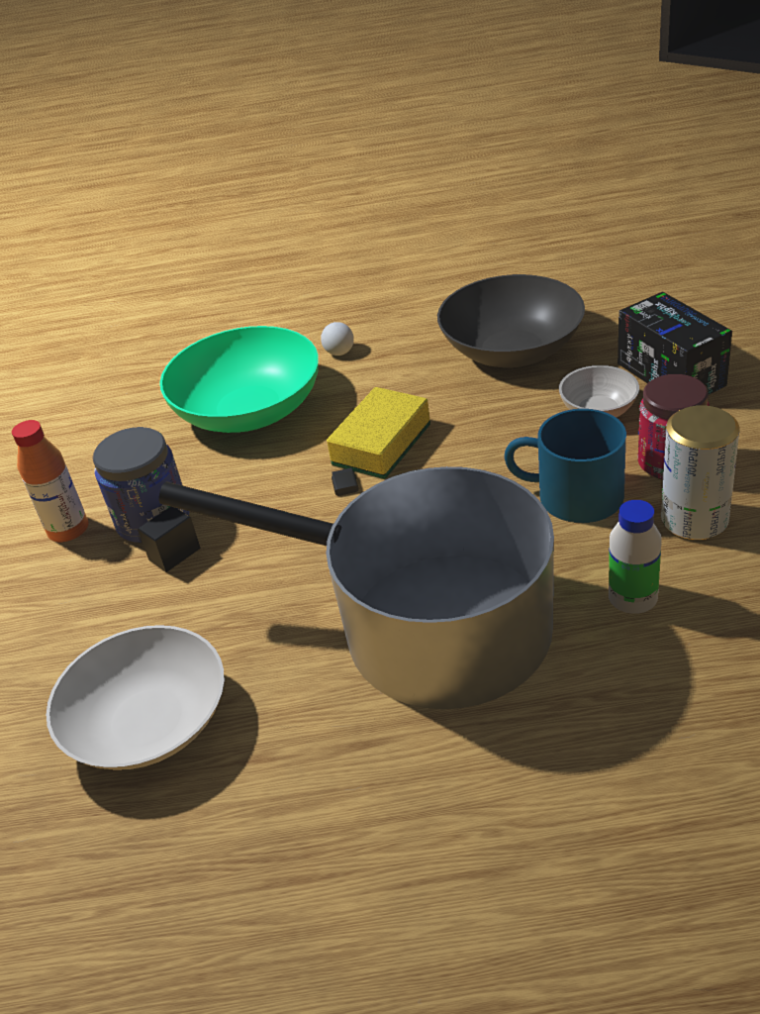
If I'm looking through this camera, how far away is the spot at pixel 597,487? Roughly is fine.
The camera is 42 inches from the spot at pixel 597,487.
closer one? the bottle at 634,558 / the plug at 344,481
It's the bottle.
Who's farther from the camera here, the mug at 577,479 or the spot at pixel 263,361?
the spot at pixel 263,361
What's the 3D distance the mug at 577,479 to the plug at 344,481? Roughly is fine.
Close to 10 inches.
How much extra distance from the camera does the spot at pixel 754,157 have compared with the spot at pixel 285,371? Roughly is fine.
That's about 13 inches.
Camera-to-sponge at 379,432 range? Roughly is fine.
Maybe 47 inches.
